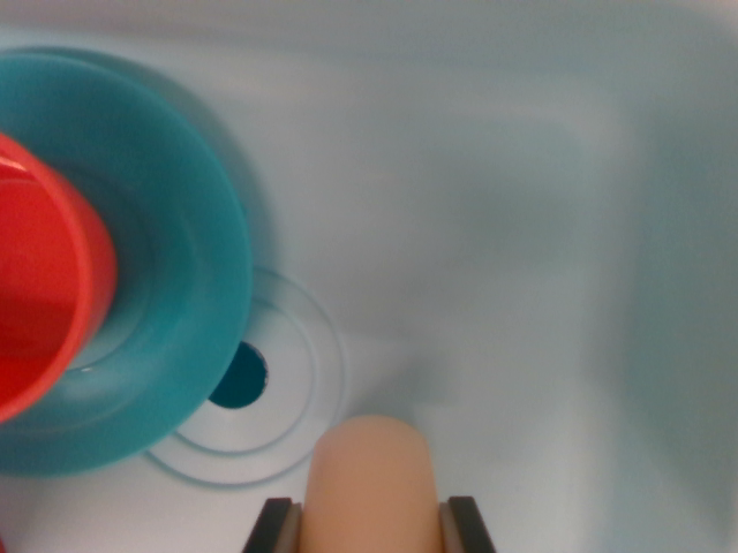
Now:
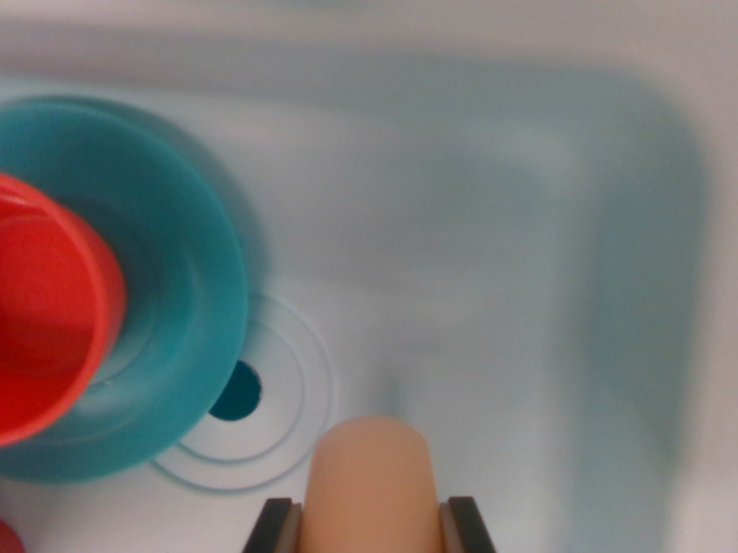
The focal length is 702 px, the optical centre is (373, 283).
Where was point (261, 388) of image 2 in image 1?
[266, 373]
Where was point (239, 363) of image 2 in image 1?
[242, 345]
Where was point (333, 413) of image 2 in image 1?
[345, 402]
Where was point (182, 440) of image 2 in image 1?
[179, 429]
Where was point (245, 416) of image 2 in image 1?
[248, 403]
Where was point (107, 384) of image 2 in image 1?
[97, 368]
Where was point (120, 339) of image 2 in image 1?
[108, 320]
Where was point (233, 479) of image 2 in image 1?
[234, 474]
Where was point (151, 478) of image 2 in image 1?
[145, 471]
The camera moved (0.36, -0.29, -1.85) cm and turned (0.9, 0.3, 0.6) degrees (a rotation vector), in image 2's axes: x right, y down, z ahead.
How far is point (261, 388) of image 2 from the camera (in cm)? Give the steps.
In image 1: (266, 373)
Lens distortion: small
Corrected for the turn = (266, 373) rotated by (-0.9, -0.3, -0.6) degrees = (263, 385)
Disparity in y = 385 − 388 = -3 px, too small to triangulate
Estimated depth ≈ 20.1 cm
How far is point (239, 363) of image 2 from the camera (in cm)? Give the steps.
In image 1: (242, 345)
Lens distortion: small
Corrected for the turn = (242, 345) rotated by (-0.9, -0.3, -0.6) degrees = (239, 358)
Disparity in y = 358 − 363 = -5 px, too small to triangulate
Estimated depth ≈ 20.0 cm
